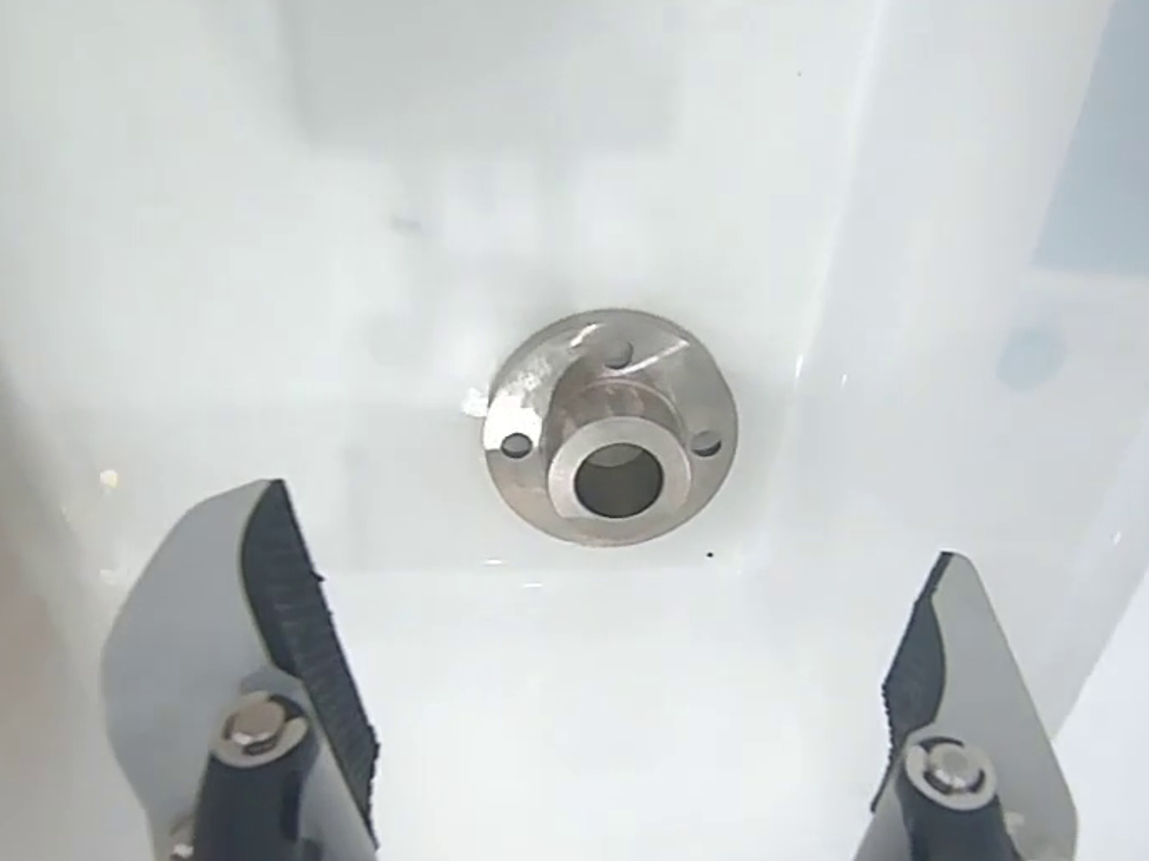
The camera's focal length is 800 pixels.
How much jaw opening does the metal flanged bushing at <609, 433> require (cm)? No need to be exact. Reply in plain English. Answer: My estimate is 5 cm.
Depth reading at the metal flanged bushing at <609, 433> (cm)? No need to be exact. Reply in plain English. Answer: Somewhere near 16 cm.
